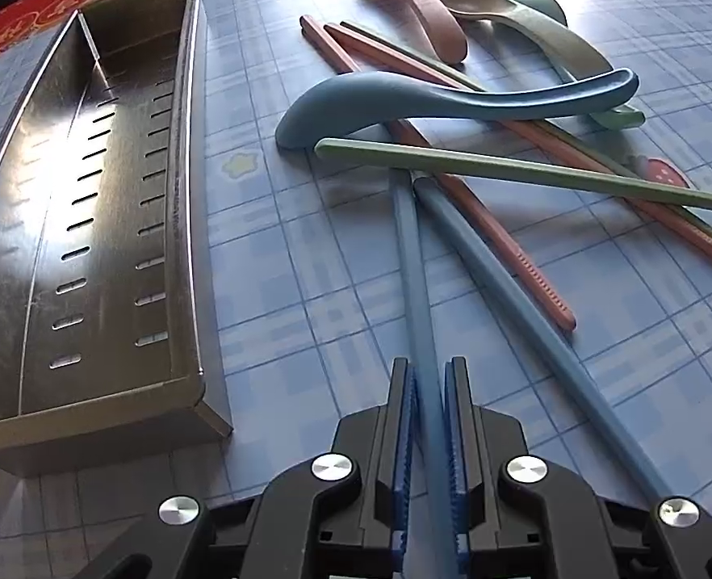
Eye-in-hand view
Seen from the camera, pixel (484, 102) lies at a depth of 177 mm.
Looking at pixel (311, 211) and pixel (446, 546), what sits nearer the lens is pixel (446, 546).
The distance between the lens and pixel (274, 486) is 77 mm.
Pixel (692, 275) is at a depth of 137 mm.
The picture puts pixel (333, 27) at a depth of 237 mm.
In this image, the depth of pixel (420, 488) is roughly 117 mm.
A string stretched from pixel (420, 488) to pixel (274, 486) would measure 53 mm.
